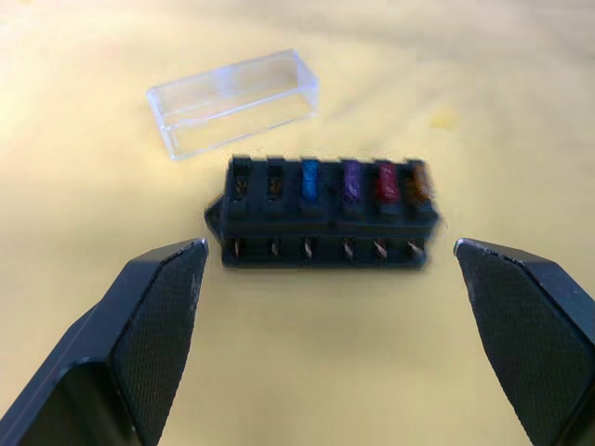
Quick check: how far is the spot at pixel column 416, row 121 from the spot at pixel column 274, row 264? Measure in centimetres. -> roughly 13.9 cm
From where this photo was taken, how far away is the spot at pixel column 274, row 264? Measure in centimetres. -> roughly 16.3 cm
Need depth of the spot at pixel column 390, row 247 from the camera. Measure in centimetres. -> roughly 16.3 cm
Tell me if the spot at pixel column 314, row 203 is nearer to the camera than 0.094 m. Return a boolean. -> false
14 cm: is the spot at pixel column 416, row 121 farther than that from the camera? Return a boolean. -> true
